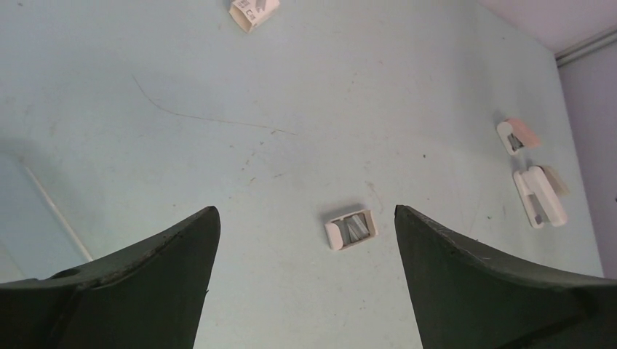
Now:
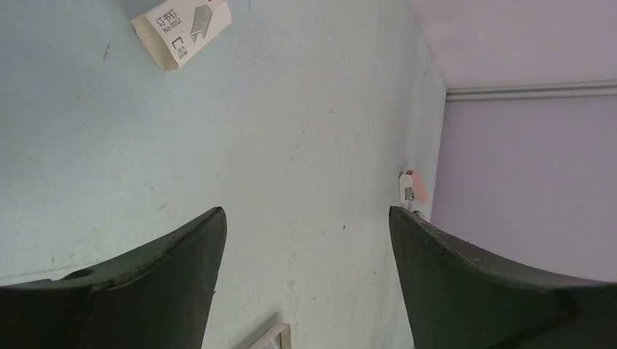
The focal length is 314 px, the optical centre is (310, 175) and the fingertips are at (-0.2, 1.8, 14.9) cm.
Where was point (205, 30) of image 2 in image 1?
[264, 7]
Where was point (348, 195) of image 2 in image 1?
[422, 129]
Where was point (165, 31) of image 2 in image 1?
[242, 7]
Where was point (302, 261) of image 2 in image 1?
[378, 169]
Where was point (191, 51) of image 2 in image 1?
[258, 17]
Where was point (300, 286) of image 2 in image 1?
[380, 190]
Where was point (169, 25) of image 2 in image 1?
[243, 5]
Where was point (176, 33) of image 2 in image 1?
[248, 8]
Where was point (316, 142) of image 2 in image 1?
[370, 82]
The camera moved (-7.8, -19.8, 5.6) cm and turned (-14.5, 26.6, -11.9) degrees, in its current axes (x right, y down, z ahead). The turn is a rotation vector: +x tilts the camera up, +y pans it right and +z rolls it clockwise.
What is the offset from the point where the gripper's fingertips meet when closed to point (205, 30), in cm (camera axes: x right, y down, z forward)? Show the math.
Match in image 1: (264, 7)
Lens distortion: small
Corrected for the turn = (264, 7) rotated by (14.5, -26.6, 11.9) degrees = (126, -194)
Disparity in y = -194 - 30 = -224 px
Pixels from centre = -194 - 175 = -369 px
Depth = (focal length * move down - pixels from centre * move ahead) / disparity = (314 * (-19.8) - (-369) * 5.6) / (-224) = (-6217.2 - (-2066.4)) / (-224) = -4150.8 / (-224) = 18.5 cm
Right of the camera = (x - centre x) * depth / focal length = (205 - 310) * 18.5 / 314 = -6.2 cm
Down from the camera = (y - centre y) * depth / focal length = (30 - 175) * 18.5 / 314 = -8.5 cm
Offset = (right, down, depth) - fingertips = (-6.2, -8.5, 18.5) - (-0.2, 1.8, 14.9) = (-6.0, -10.3, 3.6) cm
Would the fingertips close on that exact spot? no
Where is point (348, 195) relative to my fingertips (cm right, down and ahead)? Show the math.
Match in image 1: (422, 129)
Lens distortion: small
Corrected for the turn = (422, 129) rotated by (14.5, -26.6, 11.9) degrees = (290, 57)
Disparity in y = 57 - 195 = -138 px
Pixels from centre = 57 - 175 = -118 px
Depth = (focal length * move down - pixels from centre * move ahead) / disparity = (314 * (-19.8) - (-118) * 5.6) / (-138) = (-6217.2 - (-660.8)) / (-138) = -5556.4 / (-138) = 40.3 cm
Right of the camera = (x - centre x) * depth / focal length = (348 - 310) * 40.3 / 314 = 4.9 cm
Down from the camera = (y - centre y) * depth / focal length = (195 - 175) * 40.3 / 314 = 2.6 cm
Offset = (right, down, depth) - fingertips = (4.9, 2.6, 40.3) - (-0.2, 1.8, 14.9) = (5.1, 0.8, 25.4) cm
Would the fingertips close on that exact spot? no
